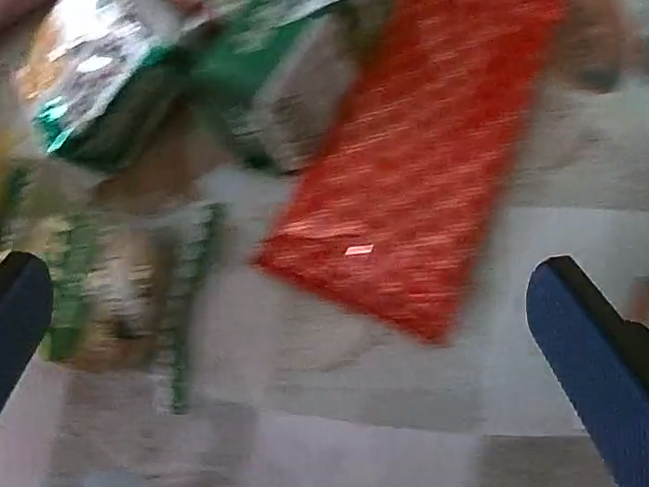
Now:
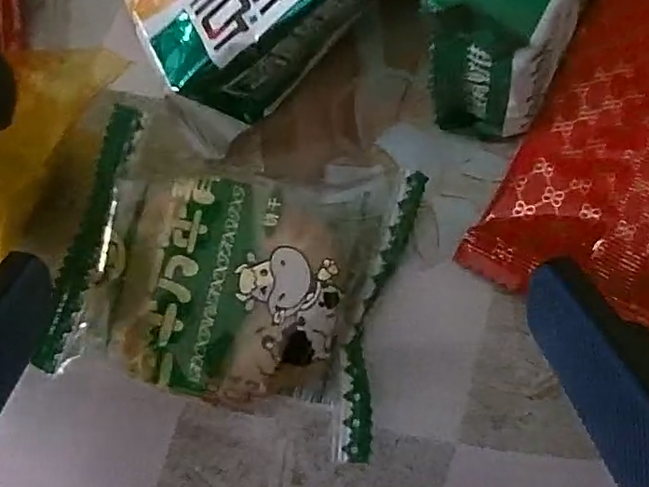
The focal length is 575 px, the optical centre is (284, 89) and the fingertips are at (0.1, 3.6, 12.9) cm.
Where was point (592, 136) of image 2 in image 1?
[358, 165]
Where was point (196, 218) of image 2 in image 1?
[63, 240]
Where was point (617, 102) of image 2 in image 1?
[383, 135]
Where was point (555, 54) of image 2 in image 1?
[318, 103]
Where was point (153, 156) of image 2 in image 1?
[41, 201]
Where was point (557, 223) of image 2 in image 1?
[324, 234]
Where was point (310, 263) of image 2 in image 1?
[130, 269]
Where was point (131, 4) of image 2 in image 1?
[23, 93]
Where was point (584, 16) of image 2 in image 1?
[364, 66]
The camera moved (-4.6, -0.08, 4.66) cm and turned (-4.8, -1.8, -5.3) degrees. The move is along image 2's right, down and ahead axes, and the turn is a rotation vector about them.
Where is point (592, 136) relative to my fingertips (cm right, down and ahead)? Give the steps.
In image 1: (358, 165)
Lens distortion: too large to triangulate
Depth by eye ≈ 11.9 cm
Right of the camera ≈ 7.1 cm
Down from the camera ≈ 1.1 cm
Offset = (right, down, depth) - fingertips = (7.1, 1.1, 11.9) - (0.1, 3.6, 12.9) = (7.0, -2.5, -1.0) cm
Would closing now pinch that exact spot? no
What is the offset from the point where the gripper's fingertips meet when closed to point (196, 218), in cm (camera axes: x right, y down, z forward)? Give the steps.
In image 1: (63, 240)
Lens distortion: too large to triangulate
Depth by eye ≈ 11.2 cm
Right of the camera = (x - centre x) × depth / focal length = (196 - 284) × 11.2 / 575 = -1.7 cm
Down from the camera = (y - centre y) × depth / focal length = (218 - 89) × 11.2 / 575 = 2.5 cm
Offset = (right, down, depth) - fingertips = (-1.7, 2.5, 11.2) - (0.1, 3.6, 12.9) = (-1.8, -1.1, -1.7) cm
Would closing now pinch that exact spot? maybe
